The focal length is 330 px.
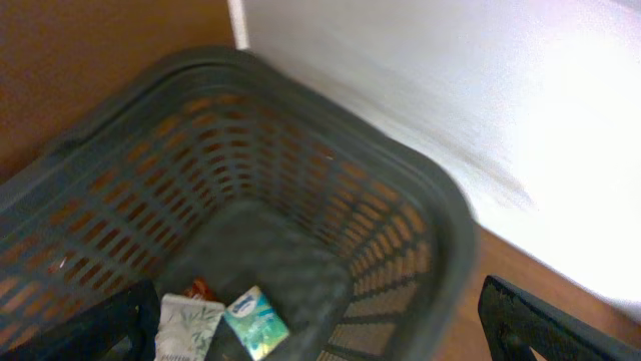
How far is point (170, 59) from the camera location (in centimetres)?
28.9

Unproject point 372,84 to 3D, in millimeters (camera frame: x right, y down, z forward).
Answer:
(71, -136, 461)

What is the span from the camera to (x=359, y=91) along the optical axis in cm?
48.7

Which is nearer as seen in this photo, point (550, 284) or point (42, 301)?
point (42, 301)

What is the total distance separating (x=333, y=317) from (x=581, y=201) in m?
0.349

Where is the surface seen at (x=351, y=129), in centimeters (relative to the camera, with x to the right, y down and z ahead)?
(2.4, -4.2, 27.1)

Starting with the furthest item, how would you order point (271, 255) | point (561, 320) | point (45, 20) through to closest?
point (271, 255)
point (45, 20)
point (561, 320)

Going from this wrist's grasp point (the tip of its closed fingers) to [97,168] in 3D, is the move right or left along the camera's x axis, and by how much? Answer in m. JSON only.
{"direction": "left", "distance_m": 0.183}

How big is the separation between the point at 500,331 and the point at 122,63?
40.8cm

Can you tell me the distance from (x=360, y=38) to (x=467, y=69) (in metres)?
0.138

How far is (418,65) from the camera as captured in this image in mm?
394

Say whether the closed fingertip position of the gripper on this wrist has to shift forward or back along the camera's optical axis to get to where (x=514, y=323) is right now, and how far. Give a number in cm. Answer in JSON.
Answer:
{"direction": "back", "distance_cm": 1.8}

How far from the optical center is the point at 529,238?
0.508 metres

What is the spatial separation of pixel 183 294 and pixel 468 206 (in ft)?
1.202

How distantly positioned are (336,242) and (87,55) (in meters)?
0.344

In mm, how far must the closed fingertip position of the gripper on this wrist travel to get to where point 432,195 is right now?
182

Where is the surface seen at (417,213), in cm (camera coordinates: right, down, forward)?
(8.0, 2.7, 27.2)

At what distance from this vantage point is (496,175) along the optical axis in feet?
1.488

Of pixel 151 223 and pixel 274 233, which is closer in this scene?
pixel 151 223

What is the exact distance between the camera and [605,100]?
11.98 inches

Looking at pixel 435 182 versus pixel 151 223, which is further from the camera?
pixel 151 223

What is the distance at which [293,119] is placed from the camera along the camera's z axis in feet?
0.979

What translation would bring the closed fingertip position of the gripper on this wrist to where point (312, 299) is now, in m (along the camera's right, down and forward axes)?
(-0.011, 0.126, 0.345)

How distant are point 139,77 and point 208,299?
0.286 meters

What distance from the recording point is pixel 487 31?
1.051 ft

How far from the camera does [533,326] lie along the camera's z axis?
0.071m

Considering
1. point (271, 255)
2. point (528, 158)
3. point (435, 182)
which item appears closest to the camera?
point (435, 182)
